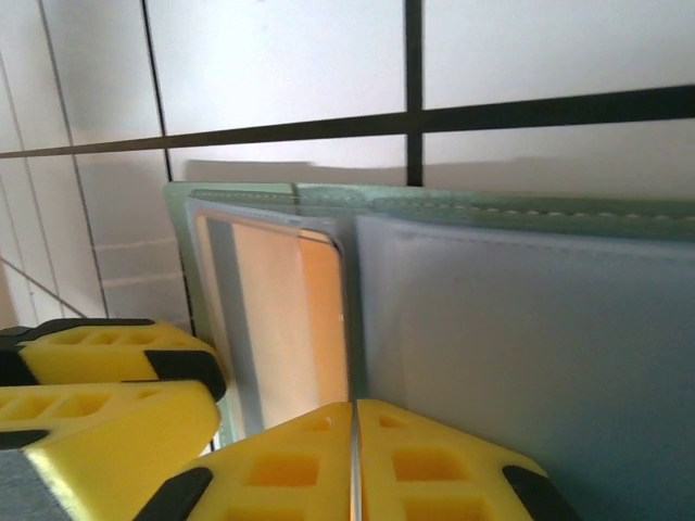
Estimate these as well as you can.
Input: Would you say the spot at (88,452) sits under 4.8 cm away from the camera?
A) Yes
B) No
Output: B
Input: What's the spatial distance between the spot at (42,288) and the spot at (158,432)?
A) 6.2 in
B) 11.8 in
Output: B
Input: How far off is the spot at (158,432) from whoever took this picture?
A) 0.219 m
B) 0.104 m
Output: B
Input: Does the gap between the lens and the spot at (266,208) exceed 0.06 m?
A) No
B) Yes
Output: B
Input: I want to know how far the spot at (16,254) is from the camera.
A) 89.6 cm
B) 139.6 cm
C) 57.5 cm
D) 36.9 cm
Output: D
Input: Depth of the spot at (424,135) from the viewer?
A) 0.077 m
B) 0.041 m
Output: A
